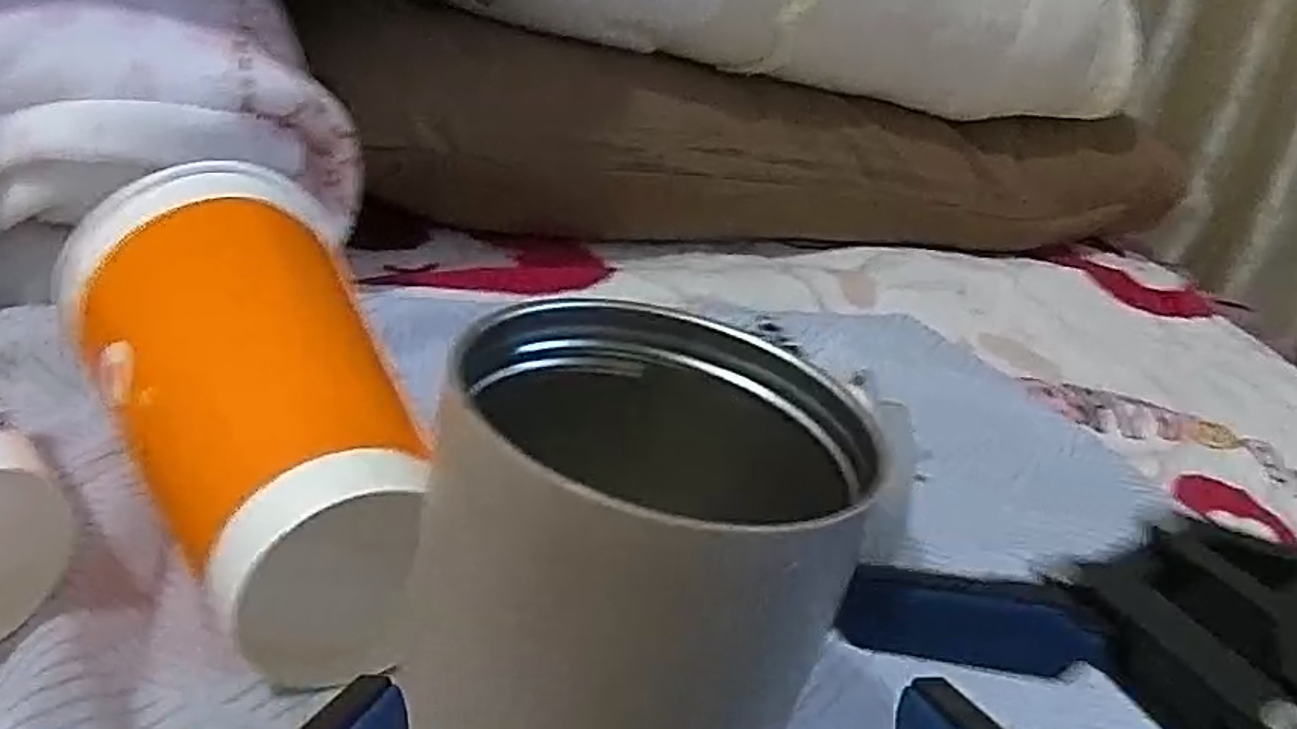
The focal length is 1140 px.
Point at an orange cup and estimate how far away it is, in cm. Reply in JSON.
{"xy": [210, 302], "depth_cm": 26.7}
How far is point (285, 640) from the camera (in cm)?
23.5
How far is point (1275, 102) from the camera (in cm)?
108.5
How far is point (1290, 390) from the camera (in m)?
0.71
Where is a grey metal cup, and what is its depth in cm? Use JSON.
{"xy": [741, 479], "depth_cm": 20.6}
